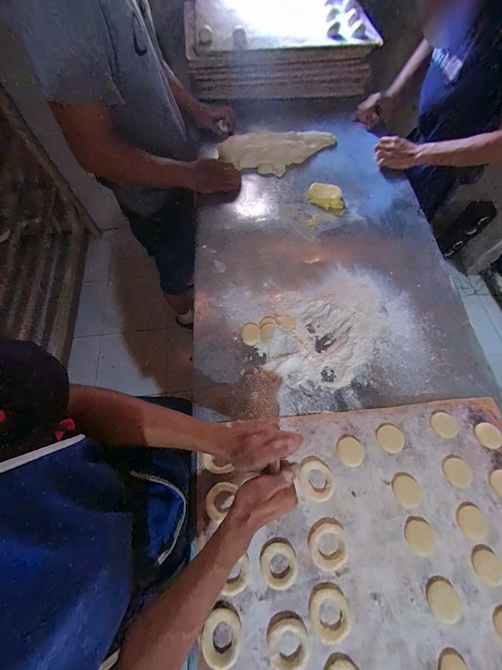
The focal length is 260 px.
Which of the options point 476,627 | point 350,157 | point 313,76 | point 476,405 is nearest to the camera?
point 476,627

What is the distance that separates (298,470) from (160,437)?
0.20 metres

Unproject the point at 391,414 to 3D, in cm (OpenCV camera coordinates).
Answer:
(27.8, 15.8, 50.8)

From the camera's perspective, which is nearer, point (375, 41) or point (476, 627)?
point (476, 627)

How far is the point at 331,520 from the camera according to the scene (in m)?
0.43

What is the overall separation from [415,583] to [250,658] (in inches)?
10.61

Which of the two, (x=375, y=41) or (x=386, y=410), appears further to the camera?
(x=375, y=41)

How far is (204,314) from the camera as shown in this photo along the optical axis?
587 mm

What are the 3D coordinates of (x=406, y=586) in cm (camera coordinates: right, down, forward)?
(24.0, 38.9, 39.6)

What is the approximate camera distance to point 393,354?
56.8cm

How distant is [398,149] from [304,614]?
111.7 centimetres

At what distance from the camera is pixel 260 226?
2.309 feet

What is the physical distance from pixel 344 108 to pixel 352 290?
1010 mm

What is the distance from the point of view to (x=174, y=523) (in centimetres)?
36.5

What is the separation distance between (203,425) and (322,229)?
58.2 centimetres

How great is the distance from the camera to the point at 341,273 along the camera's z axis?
63.5 centimetres

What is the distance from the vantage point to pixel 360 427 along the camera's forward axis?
49.6 cm

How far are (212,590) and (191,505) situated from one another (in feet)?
0.45

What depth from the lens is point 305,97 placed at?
1.03m

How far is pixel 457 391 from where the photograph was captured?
537 millimetres

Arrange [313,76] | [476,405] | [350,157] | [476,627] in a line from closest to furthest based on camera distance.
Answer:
[476,627], [476,405], [350,157], [313,76]

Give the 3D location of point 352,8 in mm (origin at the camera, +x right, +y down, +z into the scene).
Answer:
(386, -1244, 975)
